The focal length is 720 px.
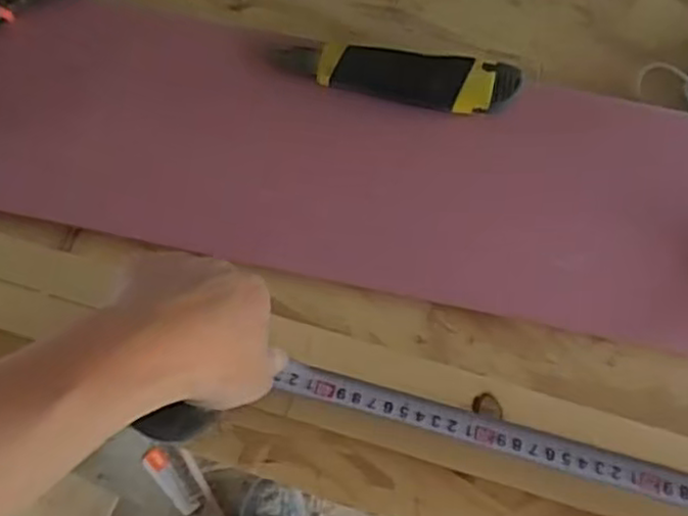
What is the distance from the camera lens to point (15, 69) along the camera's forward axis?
525 millimetres

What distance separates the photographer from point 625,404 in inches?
18.14

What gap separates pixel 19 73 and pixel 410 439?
376 millimetres

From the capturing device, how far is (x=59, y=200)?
0.55 m

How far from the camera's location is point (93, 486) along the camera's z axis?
1.21m

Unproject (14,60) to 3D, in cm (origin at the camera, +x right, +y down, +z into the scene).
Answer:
(-23.4, -14.0, 52.3)

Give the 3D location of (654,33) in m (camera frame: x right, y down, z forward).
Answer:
(0.236, -0.170, 0.545)

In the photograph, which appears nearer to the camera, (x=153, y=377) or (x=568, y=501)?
(x=153, y=377)

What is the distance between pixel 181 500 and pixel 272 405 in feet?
2.83

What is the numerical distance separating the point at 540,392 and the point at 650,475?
3.09 inches

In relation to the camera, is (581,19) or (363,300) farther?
(581,19)

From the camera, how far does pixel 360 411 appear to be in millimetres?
439

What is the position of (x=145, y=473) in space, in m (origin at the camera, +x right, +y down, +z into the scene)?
(-0.334, 0.364, 1.220)

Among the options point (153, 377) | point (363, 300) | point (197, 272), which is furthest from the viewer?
point (363, 300)

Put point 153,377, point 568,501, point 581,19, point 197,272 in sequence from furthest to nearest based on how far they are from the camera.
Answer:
point 581,19, point 568,501, point 197,272, point 153,377

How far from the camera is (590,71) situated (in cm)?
53.3

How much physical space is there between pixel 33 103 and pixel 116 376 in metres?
0.32

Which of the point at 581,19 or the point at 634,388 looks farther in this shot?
the point at 581,19

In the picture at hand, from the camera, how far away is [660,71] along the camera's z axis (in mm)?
510

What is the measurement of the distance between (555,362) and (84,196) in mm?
365

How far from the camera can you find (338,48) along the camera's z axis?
1.664 feet

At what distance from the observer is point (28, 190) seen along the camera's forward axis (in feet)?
1.79

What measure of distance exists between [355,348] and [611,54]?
0.967 ft
